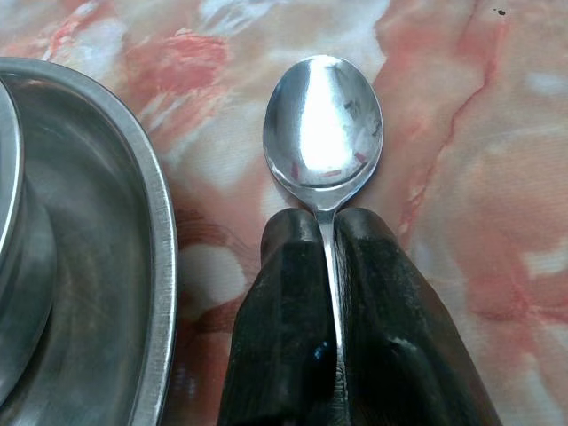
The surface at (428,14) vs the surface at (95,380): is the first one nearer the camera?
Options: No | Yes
No
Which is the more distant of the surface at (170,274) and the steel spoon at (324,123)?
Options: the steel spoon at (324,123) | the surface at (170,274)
the steel spoon at (324,123)
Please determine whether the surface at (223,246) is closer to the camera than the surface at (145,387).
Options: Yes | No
No
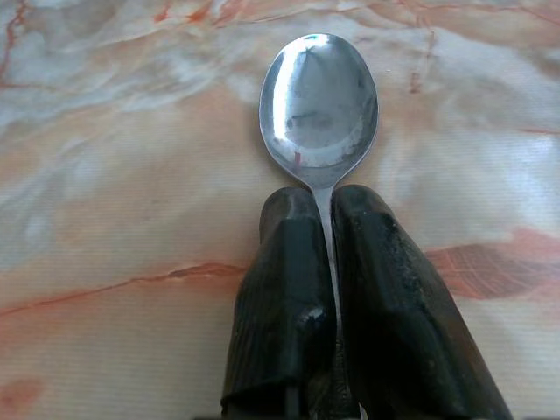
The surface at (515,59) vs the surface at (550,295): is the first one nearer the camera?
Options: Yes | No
No
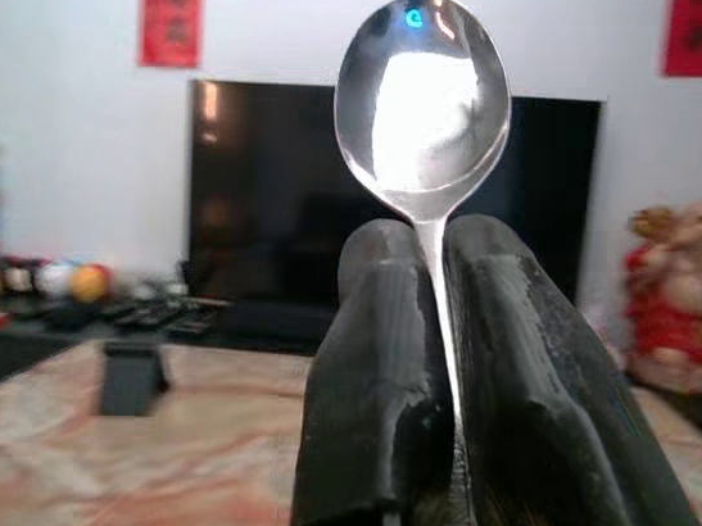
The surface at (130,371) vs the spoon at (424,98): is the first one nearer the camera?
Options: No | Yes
No
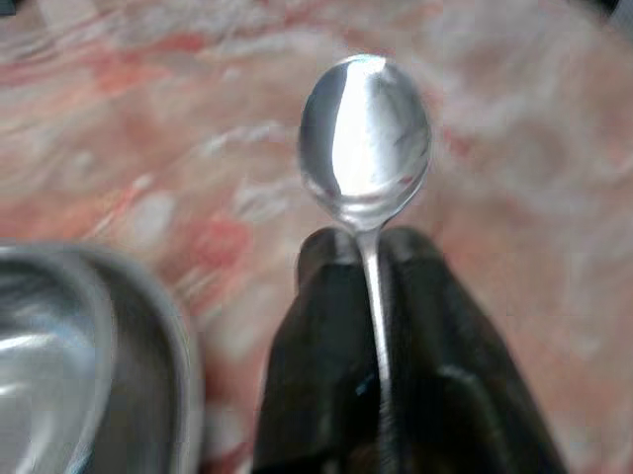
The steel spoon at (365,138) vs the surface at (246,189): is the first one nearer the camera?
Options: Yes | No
Yes
